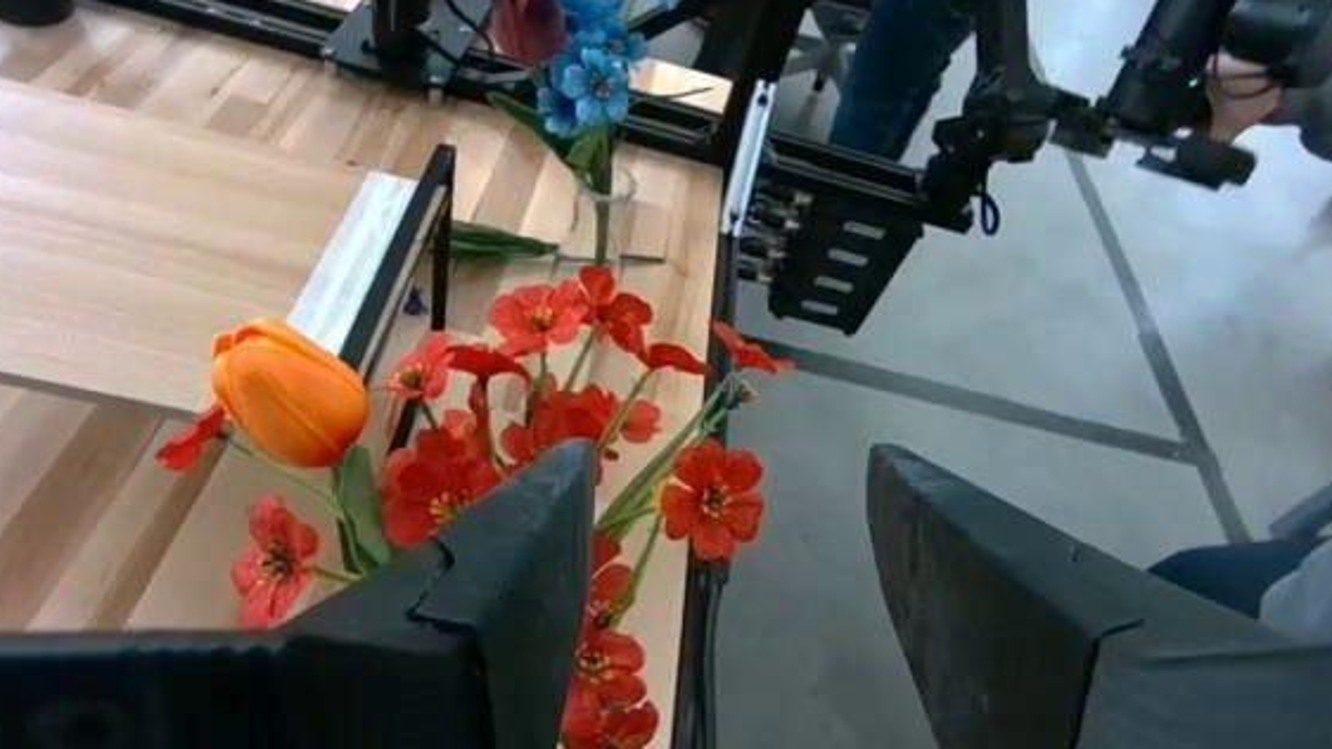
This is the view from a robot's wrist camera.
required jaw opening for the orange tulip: 3 centimeters.
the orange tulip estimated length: 4 centimeters.
